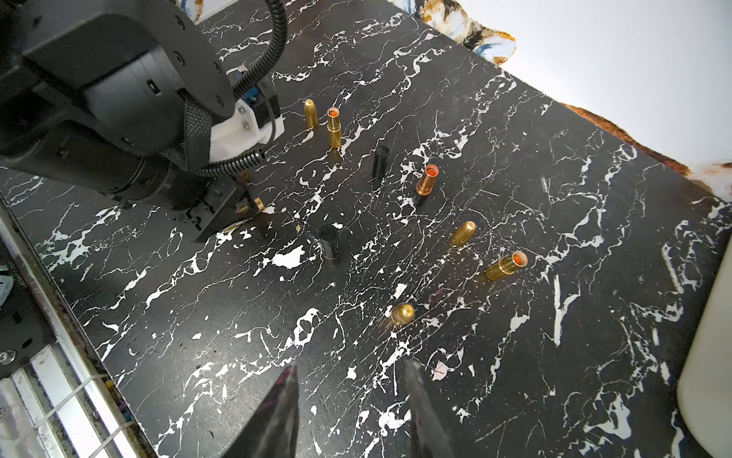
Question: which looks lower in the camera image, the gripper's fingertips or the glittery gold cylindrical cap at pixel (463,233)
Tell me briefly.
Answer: The gripper's fingertips are lower in the camera image.

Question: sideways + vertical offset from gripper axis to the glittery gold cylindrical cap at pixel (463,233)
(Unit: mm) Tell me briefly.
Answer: It's 132 mm to the right and 56 mm down.

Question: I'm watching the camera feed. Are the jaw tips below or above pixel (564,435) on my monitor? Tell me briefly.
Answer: The jaw tips appear above pixel (564,435) in the photo.

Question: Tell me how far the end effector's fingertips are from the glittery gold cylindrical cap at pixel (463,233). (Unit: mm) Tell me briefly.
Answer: 265 mm from the fingertips.

